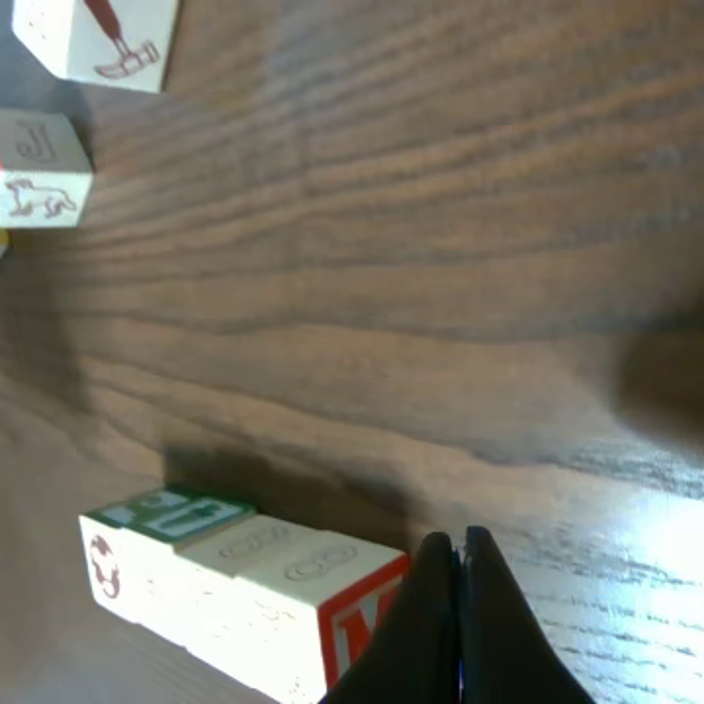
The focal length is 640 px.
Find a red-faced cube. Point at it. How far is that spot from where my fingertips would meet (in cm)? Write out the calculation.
Where the fingertips would meet: at (444, 582), depth ≈ 9.5 cm
Red-faced cube: at (24, 157), depth ≈ 21.1 cm
Forward = object depth - fingertip depth = 21.1 - 9.5 = 11.6 cm
Right of the fingertips ≈ -14.1 cm
Down from the fingertips ≈ -9.9 cm
Distance = √(forward² + right² + down²) = √(11.6² + (-14.1)² + (-9.9)²) = 20.8 cm
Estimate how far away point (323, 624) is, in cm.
13.4
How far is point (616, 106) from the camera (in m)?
0.107
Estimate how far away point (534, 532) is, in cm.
13.1
